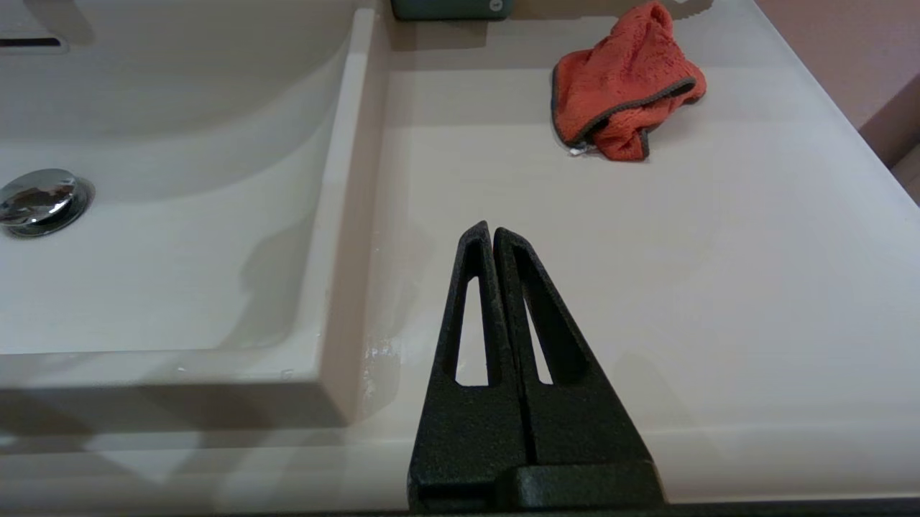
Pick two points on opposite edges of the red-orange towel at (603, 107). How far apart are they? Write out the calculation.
Real size ≈ 11.4 cm
Endpoints: (559, 139), (683, 52)
Apparent size = sqrt((683 - 559)^2 + (139 - 52)^2) = 151 px
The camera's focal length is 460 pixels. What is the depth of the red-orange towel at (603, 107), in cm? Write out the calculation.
Depth = focal length * real size / apparent size = 460 * 11.4 / 151 = 34.7 cm
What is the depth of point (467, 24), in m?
0.441
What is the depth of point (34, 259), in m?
0.373
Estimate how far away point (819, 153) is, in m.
0.335
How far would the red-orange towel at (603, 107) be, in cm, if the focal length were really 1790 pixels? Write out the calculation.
Depth = focal length * real size / apparent size = 1790 * 11.4 / 151 = 135.1 cm
